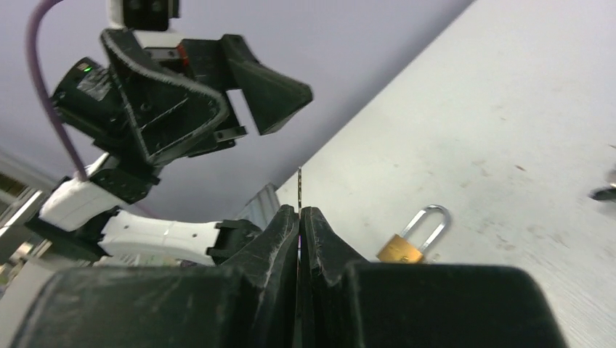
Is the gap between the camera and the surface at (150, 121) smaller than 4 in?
No.
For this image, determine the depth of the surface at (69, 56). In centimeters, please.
Approx. 56.7 cm.
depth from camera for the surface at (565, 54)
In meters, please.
Approx. 0.461 m.
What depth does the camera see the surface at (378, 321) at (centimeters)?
Approx. 3.1 cm.
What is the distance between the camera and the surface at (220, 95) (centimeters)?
Approx. 18.8 cm.
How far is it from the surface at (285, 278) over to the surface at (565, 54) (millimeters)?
Approx. 582 mm.
